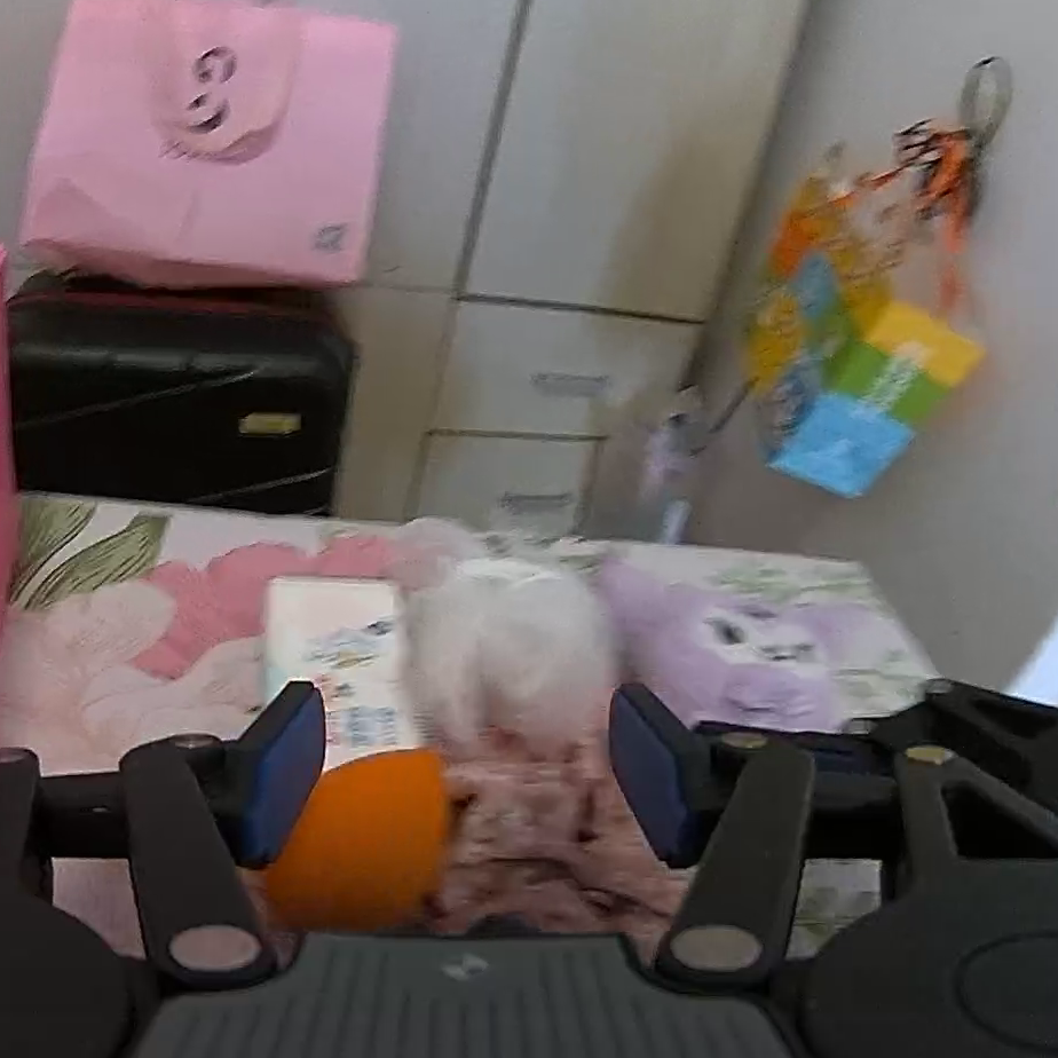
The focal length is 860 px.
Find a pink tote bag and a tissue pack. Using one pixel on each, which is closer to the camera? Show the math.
Pink tote bag: at (207, 148), depth ≈ 68.1 cm
Tissue pack: at (339, 641), depth ≈ 24.7 cm
Depths: 24.7 < 68.1
Answer: tissue pack
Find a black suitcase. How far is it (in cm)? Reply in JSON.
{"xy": [174, 411], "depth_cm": 70.8}
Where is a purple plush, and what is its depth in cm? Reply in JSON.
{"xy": [724, 637], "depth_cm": 26.4}
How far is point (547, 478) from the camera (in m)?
1.162
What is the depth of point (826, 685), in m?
0.261
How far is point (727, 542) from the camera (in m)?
1.012
